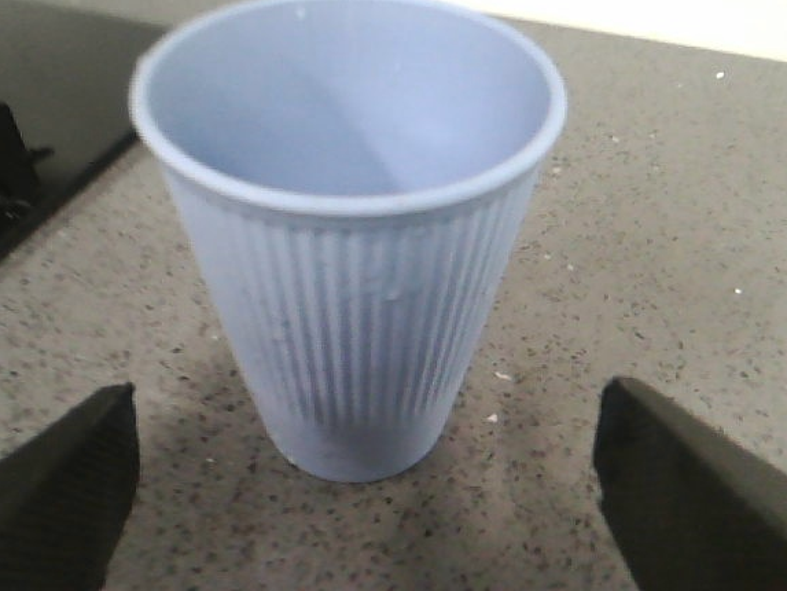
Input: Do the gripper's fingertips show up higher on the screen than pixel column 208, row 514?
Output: yes
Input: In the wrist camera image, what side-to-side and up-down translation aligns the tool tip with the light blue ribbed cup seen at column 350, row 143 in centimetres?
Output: left by 1, up by 3
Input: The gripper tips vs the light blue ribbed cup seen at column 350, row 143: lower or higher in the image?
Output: lower
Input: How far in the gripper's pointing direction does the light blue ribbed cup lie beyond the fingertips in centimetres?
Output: 8
